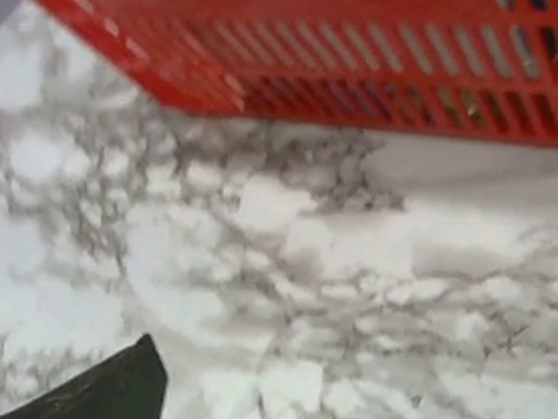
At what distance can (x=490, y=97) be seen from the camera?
0.404 metres

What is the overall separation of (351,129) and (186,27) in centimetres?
11.9

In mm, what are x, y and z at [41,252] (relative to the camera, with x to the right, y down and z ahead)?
(-170, 32, 607)

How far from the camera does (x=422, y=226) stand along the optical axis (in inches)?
17.37

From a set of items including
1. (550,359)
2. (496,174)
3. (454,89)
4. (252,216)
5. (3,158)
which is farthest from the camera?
(3,158)

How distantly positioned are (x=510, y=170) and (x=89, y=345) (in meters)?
0.287

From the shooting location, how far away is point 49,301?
570mm

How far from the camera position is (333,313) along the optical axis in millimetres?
439

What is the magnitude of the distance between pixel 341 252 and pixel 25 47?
47.0cm

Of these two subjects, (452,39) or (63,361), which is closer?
(452,39)

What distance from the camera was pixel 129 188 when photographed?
595 millimetres

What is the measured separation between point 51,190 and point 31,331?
127 mm

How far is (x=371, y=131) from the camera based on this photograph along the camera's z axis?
19.80 inches

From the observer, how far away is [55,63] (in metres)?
0.755

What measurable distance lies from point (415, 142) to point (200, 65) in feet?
0.467

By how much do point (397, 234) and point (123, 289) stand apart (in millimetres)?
195

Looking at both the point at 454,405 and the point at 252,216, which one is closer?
the point at 454,405

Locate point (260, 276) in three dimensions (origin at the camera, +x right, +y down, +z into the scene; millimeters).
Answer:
(-10, 41, 482)

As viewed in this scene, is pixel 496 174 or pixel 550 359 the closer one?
pixel 550 359

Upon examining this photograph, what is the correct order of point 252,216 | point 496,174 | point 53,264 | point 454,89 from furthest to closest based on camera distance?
point 53,264, point 252,216, point 496,174, point 454,89

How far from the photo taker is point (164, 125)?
0.618m

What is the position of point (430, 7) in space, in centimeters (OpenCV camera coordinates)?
(6.8, -9.0, 35.2)

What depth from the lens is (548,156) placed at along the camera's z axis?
1.387 ft
